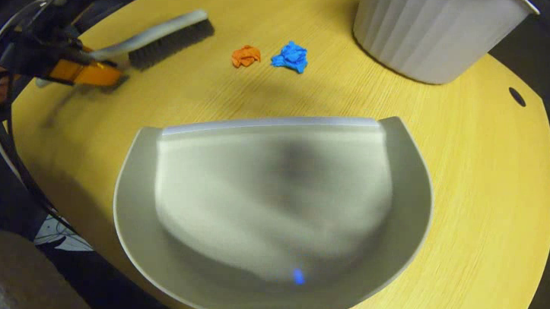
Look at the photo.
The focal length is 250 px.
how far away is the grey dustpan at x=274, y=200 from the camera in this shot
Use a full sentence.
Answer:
The distance from the camera to the grey dustpan at x=274, y=200 is 17.4 cm.
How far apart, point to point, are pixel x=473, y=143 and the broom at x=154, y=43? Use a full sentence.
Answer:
The distance separating pixel x=473, y=143 and the broom at x=154, y=43 is roughly 46.2 cm.
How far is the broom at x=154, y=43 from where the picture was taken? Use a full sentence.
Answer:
The broom at x=154, y=43 lies at roughly 28.4 cm from the camera.
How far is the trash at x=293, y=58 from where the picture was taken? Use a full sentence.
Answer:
As far as I can tell, the trash at x=293, y=58 is 28.3 cm from the camera.
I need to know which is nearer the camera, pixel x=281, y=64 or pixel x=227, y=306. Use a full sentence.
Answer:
Of pixel x=281, y=64 and pixel x=227, y=306, the shallower in depth is pixel x=227, y=306.
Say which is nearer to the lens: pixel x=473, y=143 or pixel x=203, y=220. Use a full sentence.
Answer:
Looking at pixel x=473, y=143 and pixel x=203, y=220, what sits nearer the lens is pixel x=203, y=220.
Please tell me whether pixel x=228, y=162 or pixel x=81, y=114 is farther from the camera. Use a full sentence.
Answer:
Of pixel x=228, y=162 and pixel x=81, y=114, the one with the larger depth is pixel x=81, y=114.
